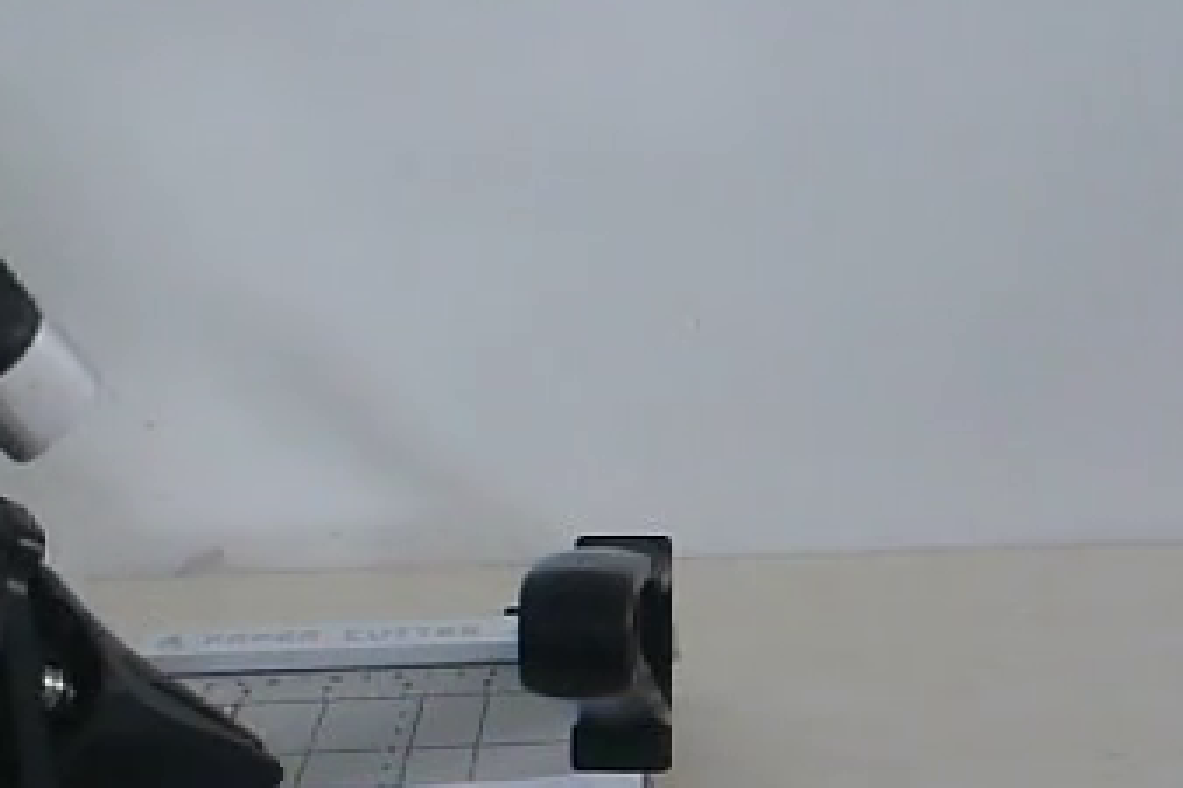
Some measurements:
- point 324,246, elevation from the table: 5.3 inches
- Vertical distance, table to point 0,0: 9.0 inches
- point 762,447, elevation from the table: 1.8 inches
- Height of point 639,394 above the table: 2.8 inches
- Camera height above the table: 11.8 inches
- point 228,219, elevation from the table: 5.8 inches
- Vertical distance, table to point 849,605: 0.0 inches
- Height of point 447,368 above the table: 3.3 inches
